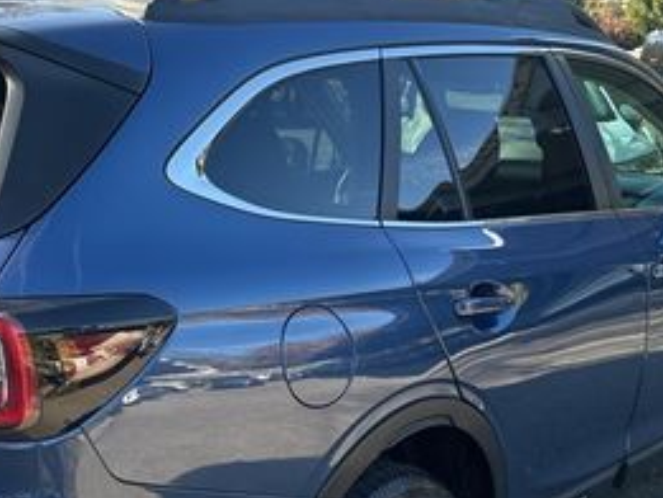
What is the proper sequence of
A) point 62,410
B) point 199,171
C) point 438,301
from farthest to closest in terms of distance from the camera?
point 438,301
point 199,171
point 62,410

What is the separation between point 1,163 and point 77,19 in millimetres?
457

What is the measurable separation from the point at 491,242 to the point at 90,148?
3.93ft

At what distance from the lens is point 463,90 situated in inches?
121

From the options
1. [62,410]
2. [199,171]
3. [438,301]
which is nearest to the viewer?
[62,410]

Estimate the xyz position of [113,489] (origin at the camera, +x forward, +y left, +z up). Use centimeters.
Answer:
(186, 37, -40)

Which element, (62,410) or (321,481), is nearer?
(62,410)

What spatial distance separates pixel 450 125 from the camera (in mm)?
2948

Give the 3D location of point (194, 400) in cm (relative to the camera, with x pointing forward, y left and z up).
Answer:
(201, 24, -27)

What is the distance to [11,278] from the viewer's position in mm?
1813

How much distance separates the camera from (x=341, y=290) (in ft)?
7.70

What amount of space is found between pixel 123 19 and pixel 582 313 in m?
1.56

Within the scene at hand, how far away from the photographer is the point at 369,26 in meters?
2.81

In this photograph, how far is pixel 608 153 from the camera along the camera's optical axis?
3.60 m

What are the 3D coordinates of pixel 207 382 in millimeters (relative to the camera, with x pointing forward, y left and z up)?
(2030, 224, -240)

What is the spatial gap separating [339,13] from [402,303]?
2.37ft

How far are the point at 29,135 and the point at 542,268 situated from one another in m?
1.54

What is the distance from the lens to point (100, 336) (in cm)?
187

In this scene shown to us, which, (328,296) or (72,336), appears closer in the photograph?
(72,336)

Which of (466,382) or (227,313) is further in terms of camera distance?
(466,382)

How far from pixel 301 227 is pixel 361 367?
32cm

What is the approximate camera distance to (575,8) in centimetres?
388

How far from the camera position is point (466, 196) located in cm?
291
